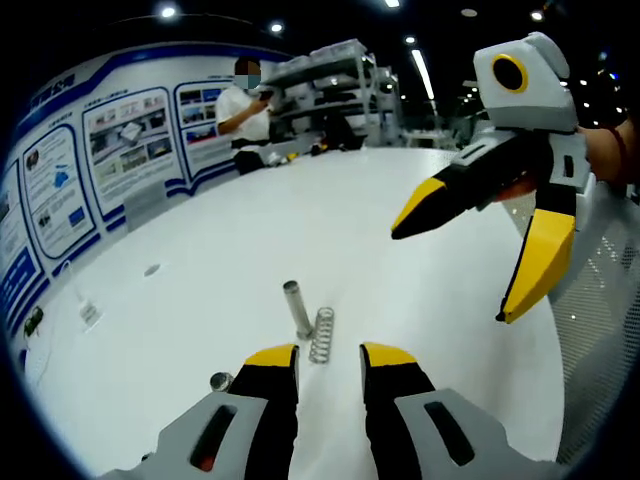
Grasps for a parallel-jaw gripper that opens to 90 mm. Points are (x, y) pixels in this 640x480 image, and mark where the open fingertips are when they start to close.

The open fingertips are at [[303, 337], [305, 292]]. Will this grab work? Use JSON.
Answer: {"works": true}

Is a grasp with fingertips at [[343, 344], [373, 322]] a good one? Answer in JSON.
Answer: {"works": false, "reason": "misses"}

